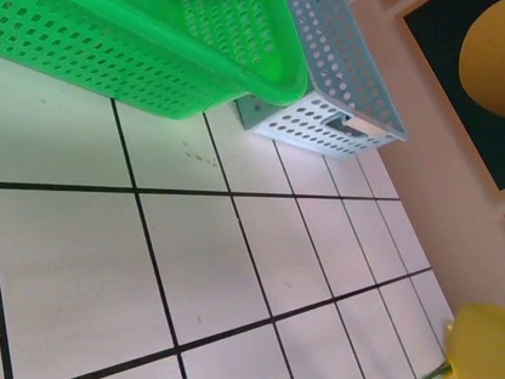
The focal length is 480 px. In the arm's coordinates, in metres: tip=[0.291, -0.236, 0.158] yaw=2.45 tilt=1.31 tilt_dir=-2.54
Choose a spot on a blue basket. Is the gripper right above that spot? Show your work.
Blue basket: pixel (346, 116)
Going straight down, the gripper lands: left of the picture
Error right in the picture ~ 0.239 m
Error up in the picture ~ 0.280 m
Picture right, in the arm's axes = (cos(yaw), sin(yaw)) = (cos(2.45), sin(2.45)) = (-0.770, 0.638)
Picture up, in the arm's axes = (-sin(yaw), cos(yaw)) = (-0.638, -0.770)
Move = error right * picture right + error up * picture up = 0.239 * (-0.770, 0.638) + 0.280 * (-0.638, -0.770) = (-0.363, -0.063) m
Goal = tip + move = (0.291, -0.236) + (-0.363, -0.063) = (-0.072, -0.299) m
Length of the move = sqrt((-0.363)**2 + (-0.063)**2) = 0.368 m
Lined up (within 0.02 m)? 0.368 >= 0.02, so no
